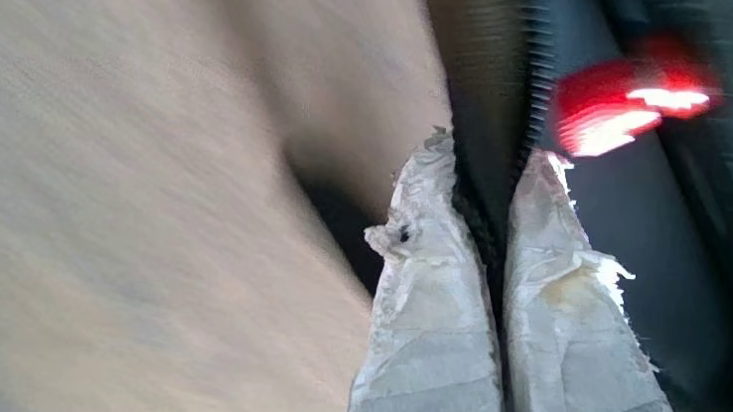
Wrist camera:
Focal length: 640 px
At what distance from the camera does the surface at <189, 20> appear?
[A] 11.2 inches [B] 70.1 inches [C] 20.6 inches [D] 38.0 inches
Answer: [A] 11.2 inches
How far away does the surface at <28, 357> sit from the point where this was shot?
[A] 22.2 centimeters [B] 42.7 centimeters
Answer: [B] 42.7 centimeters
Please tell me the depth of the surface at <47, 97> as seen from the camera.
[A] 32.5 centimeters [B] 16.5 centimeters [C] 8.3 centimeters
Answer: [A] 32.5 centimeters
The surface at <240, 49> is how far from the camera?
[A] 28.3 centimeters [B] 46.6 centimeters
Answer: [A] 28.3 centimeters
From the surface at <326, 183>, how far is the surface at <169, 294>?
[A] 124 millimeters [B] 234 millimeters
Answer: [A] 124 millimeters
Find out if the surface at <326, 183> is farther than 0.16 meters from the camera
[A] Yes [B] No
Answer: [A] Yes
